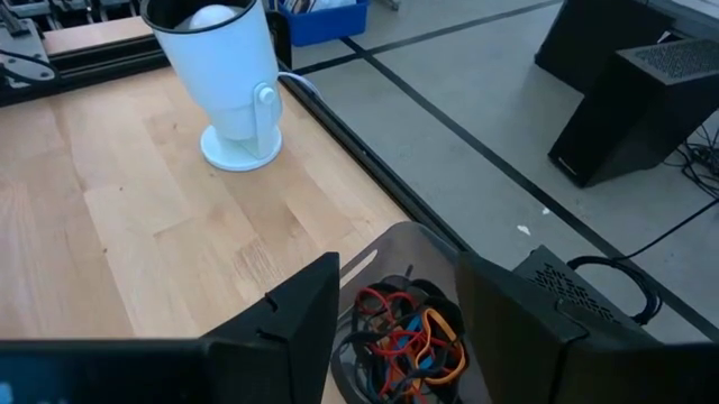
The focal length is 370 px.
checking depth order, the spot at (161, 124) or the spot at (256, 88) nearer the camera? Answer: The closer one is the spot at (256, 88).
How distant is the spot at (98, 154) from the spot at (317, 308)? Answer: About 49.9 cm.
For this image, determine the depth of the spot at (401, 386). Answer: Maybe 28.6 cm.
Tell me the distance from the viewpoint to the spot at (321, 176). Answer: Roughly 46.2 cm.
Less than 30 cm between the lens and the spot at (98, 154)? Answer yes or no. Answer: No
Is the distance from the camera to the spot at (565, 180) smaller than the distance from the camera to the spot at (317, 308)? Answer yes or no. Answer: No
